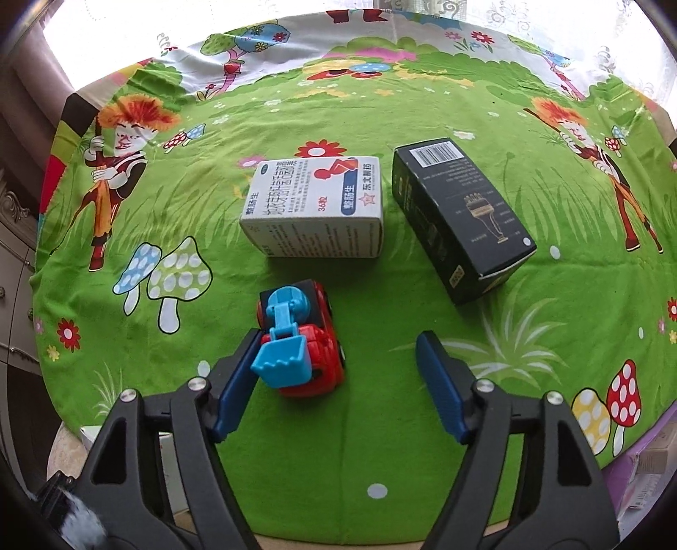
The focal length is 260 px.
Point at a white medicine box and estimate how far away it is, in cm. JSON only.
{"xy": [318, 207], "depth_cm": 11.5}
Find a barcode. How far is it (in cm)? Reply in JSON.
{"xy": [428, 155], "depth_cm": 12.5}
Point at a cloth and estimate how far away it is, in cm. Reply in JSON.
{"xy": [356, 465], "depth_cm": 9.7}
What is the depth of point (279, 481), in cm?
9.4
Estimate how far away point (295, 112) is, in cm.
22.8
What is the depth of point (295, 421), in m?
0.11
